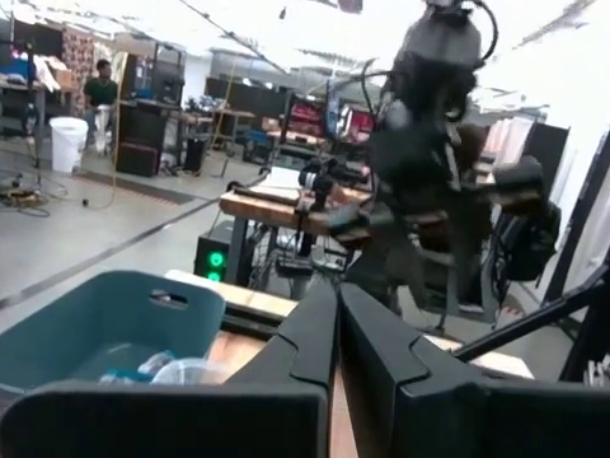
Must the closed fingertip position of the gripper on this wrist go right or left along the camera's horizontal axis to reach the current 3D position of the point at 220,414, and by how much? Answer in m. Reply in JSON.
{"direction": "left", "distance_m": 0.016}

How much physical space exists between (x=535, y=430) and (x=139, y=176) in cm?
573.7

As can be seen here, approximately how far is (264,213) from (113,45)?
14.620 ft

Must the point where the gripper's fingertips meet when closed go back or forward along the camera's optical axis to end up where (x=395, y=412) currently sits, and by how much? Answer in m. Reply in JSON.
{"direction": "back", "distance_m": 0.048}

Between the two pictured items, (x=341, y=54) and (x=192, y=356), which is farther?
(x=341, y=54)

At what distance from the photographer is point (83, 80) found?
4946 millimetres

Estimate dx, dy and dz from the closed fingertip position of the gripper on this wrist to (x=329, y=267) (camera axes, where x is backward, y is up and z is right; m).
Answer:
(-2.750, -0.249, 0.161)

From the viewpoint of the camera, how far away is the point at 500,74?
4.821m

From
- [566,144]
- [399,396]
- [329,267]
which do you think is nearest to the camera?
[399,396]

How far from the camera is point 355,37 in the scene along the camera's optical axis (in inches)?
202.16

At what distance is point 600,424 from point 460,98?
1.162 ft

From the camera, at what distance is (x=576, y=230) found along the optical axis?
3.552 meters

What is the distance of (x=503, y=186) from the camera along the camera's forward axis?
330 mm

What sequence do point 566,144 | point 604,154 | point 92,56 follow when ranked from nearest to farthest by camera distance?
1. point 604,154
2. point 566,144
3. point 92,56

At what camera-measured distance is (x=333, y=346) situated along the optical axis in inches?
2.83

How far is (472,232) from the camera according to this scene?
34.3 cm

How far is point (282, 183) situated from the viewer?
2.110m

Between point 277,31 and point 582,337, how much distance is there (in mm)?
5294

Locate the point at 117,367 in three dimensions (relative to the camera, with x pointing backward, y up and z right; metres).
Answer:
(-0.556, -0.189, -0.256)

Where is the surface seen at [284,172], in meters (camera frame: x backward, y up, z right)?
(-2.407, 0.329, -0.123)

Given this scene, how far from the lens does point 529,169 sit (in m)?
0.321

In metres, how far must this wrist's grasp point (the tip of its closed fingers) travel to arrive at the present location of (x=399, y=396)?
0.050

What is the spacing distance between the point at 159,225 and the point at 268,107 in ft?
7.748

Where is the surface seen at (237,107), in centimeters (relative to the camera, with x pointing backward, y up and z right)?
(-540.6, 159.3, -89.5)

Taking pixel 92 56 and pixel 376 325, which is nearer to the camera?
pixel 376 325

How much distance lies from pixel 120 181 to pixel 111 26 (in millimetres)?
1866
